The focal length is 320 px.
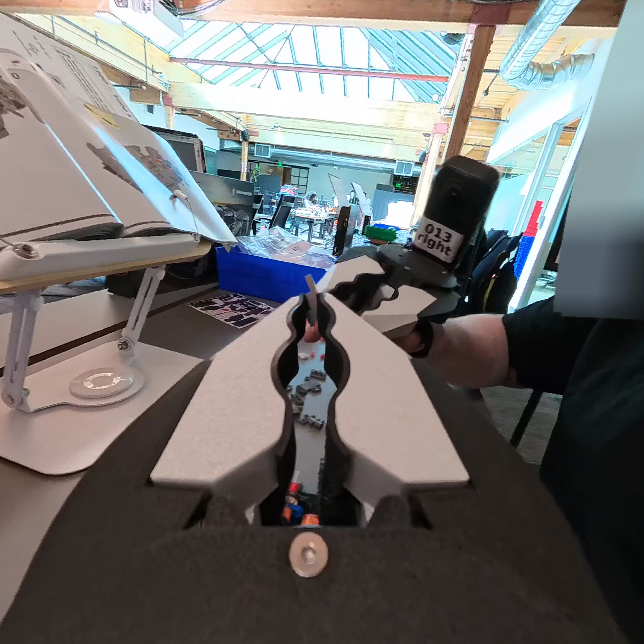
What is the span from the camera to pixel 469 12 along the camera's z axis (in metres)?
3.442

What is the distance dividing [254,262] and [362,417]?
71.7cm

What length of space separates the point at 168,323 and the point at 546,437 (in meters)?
2.030

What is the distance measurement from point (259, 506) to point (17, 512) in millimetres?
175

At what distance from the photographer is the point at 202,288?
2.624ft

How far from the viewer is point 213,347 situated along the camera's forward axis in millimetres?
507

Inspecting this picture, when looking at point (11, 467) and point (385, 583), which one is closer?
point (385, 583)

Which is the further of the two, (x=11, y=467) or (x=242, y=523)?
(x=11, y=467)

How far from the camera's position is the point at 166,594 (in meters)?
0.043

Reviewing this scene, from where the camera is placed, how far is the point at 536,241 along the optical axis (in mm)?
4009

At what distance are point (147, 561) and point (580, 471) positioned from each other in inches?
13.84

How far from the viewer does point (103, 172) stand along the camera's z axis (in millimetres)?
301

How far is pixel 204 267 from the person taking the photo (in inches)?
31.76

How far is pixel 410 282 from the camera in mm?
261

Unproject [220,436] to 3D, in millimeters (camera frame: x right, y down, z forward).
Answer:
(-23, 26, 70)

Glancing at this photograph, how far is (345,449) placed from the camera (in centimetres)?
6.9

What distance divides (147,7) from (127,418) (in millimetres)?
5002

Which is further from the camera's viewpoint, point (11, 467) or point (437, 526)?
point (11, 467)

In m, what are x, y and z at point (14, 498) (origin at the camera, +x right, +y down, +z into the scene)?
(-0.231, 0.132, 0.229)

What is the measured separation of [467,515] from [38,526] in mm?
295

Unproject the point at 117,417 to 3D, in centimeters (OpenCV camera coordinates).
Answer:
(-21.1, 9.9, 32.2)
